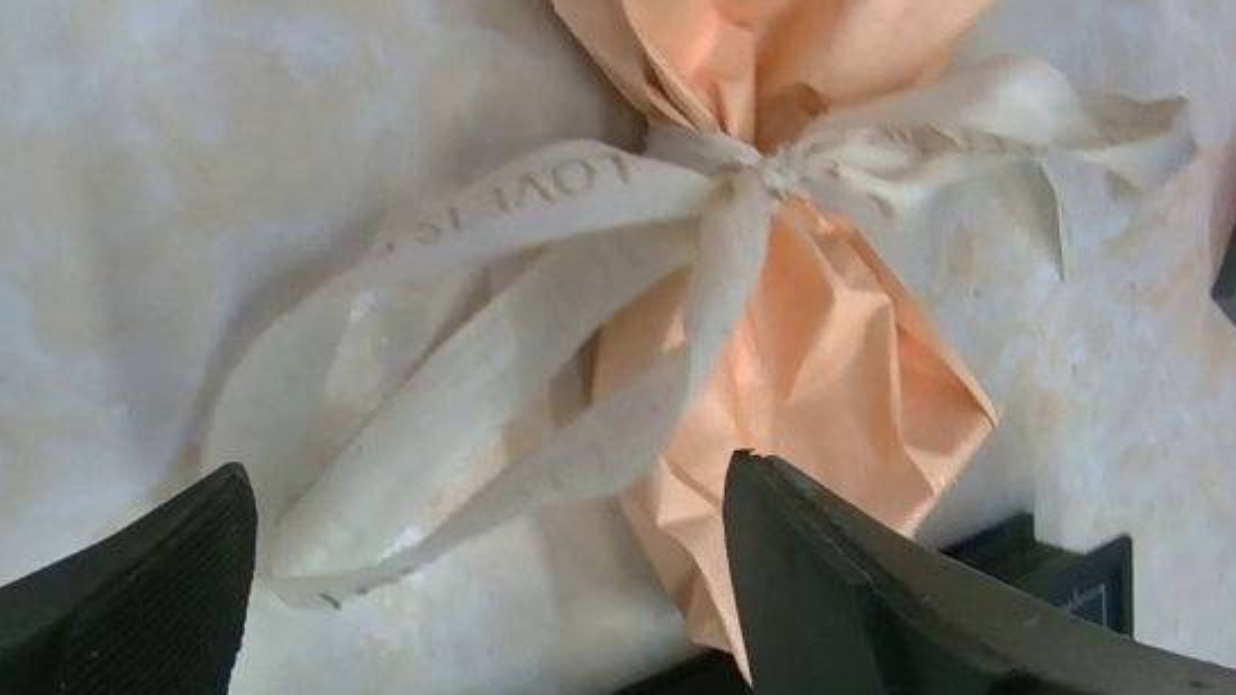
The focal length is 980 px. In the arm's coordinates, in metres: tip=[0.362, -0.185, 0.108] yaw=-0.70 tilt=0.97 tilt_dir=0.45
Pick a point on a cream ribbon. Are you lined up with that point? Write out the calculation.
Cream ribbon: pixel (630, 218)
Spot straight below the gripper: (305, 433)
Error right in the image ≈ 0.057 m
Error up in the image ≈ 0.048 m
Image right, in the arm's axes = (cos(yaw), sin(yaw)) = (cos(-0.70), sin(-0.70)) = (0.765, -0.644)
Image up, in the arm's axes = (-sin(yaw), cos(yaw)) = (0.644, 0.765)
Move = error right × image right + error up × image up = 0.057 × (0.765, -0.644) + 0.048 × (0.644, 0.765) = (0.075, 0.000) m
New position = tip + move = (0.362, -0.185) + (0.075, 0.000) = (0.437, -0.185) m
Length of the move = √(0.075² + 0.000²) = 0.075 m
Lined up (within 0.02 m)? 0.075 ≥ 0.02, so no
